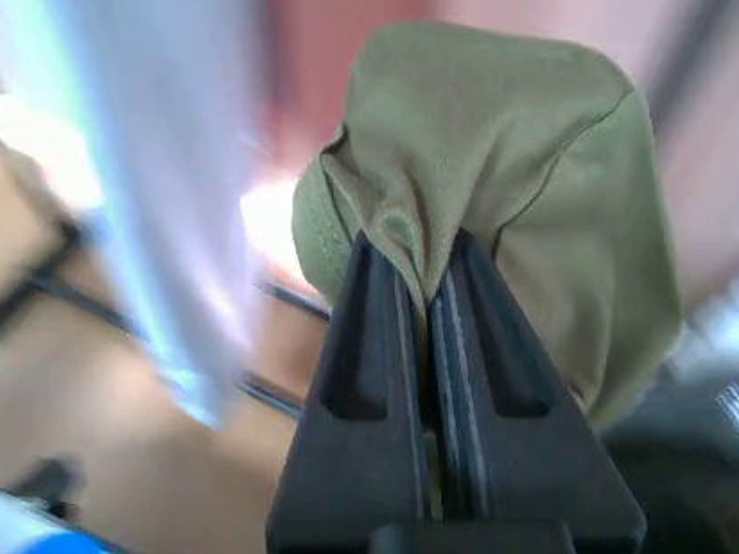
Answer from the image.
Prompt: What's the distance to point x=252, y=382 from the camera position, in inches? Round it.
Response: 33 inches

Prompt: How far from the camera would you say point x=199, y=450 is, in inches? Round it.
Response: 31 inches

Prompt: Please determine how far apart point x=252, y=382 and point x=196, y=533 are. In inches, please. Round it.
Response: 8 inches

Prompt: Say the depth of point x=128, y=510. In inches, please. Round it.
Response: 30 inches

